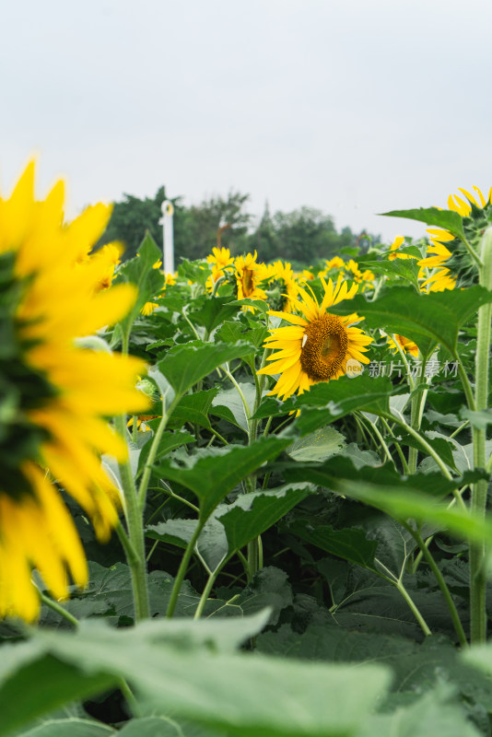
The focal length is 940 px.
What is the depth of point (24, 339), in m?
1.002
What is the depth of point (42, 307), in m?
1.010
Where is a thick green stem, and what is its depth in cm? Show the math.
Location: (134, 533)
Opposite edges: (120, 415), (144, 618)
Span in the image = sqrt((144 - 120)^2 + (618 - 415)^2) = 204 px
Real span: about 26.7 cm
Distance = focal length * real span / span in the image = 940 * 26.7 / 204 = 123.0 cm
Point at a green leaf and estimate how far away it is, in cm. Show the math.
Location: (333, 402)
Opposite edges: (255, 416), (392, 389)
Span in the image = sqrt((392 - 255)^2 + (416 - 389)^2) = 140 px
Real span: about 20.3 cm
Distance = focal length * real span / span in the image = 940 * 20.3 / 140 = 136.3 cm
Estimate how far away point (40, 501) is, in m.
1.021
